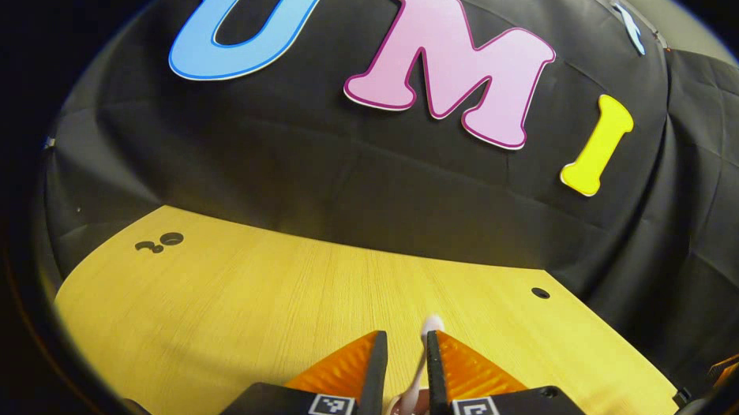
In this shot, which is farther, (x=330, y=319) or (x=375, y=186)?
(x=375, y=186)

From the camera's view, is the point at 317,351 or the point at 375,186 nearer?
the point at 317,351

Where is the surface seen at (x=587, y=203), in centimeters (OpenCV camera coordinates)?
(54.4, -2.4, 46.4)

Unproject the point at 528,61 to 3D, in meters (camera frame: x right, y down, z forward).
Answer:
(0.276, -0.323, 0.328)

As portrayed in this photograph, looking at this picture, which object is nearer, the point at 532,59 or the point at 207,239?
the point at 532,59

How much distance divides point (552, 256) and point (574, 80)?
1.732ft

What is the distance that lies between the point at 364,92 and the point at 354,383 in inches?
16.24

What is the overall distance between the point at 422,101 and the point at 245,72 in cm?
31.3

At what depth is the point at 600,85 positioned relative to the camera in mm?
322

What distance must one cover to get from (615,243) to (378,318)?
0.769 meters

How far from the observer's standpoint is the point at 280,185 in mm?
457

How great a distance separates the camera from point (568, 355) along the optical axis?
264mm

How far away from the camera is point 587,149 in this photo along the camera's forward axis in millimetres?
396

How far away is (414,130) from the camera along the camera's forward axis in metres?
0.406

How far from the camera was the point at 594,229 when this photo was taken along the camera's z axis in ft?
1.647

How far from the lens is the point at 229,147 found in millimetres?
415

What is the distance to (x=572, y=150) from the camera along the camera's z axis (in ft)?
1.320
